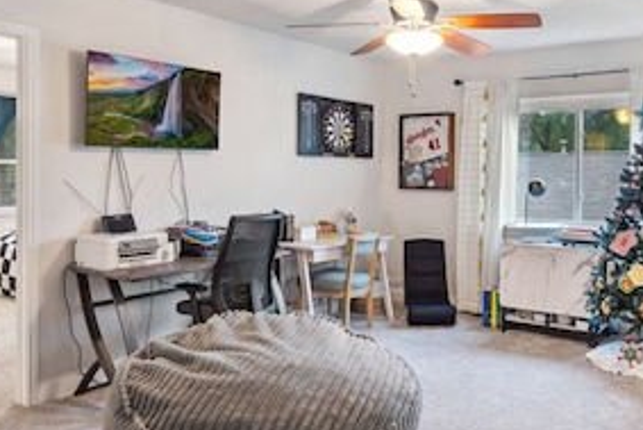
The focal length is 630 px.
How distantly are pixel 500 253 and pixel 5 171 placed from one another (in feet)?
16.8

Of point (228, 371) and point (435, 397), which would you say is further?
point (435, 397)

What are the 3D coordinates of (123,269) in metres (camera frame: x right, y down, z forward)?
(-1.06, 0.29, 3.72)

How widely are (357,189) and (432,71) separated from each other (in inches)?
52.1

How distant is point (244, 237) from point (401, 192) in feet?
8.60

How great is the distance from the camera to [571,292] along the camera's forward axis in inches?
187

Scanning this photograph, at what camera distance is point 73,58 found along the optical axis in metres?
3.86

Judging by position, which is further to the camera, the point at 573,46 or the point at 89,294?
the point at 573,46

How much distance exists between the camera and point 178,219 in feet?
14.7

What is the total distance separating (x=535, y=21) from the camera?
116 inches

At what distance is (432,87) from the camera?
580 centimetres

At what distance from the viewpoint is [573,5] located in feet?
12.5

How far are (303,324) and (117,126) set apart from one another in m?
1.86

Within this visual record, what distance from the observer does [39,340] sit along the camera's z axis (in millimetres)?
3799

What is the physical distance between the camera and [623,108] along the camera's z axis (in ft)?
15.8

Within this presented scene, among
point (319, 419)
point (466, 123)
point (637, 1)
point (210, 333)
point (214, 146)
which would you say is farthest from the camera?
point (466, 123)

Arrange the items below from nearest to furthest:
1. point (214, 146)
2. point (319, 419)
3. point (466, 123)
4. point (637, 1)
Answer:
point (319, 419) < point (637, 1) < point (214, 146) < point (466, 123)

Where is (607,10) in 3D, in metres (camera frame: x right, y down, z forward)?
(1.89, -1.35, 3.85)

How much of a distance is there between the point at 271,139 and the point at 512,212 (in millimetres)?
2174

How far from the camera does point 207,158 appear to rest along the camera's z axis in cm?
464

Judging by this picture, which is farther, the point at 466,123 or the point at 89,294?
the point at 466,123

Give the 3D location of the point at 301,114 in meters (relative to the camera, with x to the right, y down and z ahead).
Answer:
(-0.14, -0.85, 5.31)

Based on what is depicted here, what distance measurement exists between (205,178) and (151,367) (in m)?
2.27
